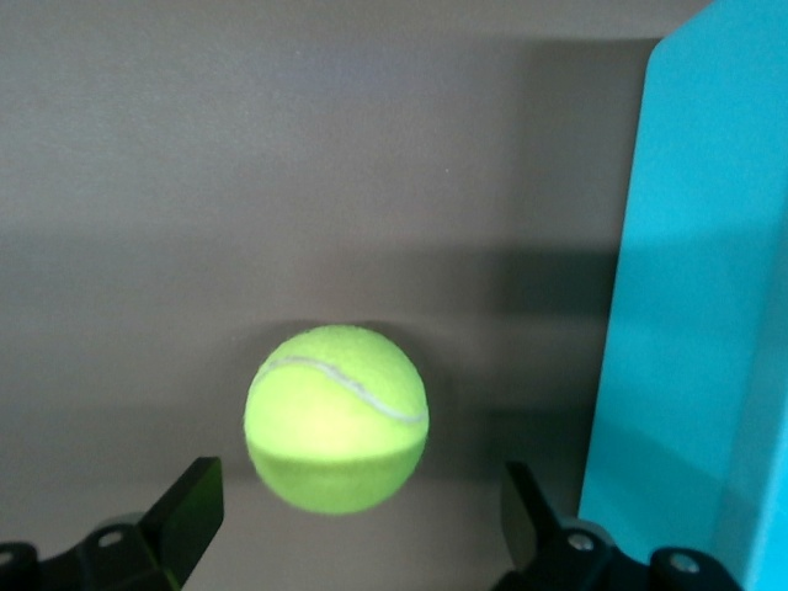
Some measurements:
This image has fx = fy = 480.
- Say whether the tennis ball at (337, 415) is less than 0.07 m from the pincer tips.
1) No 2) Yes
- 2
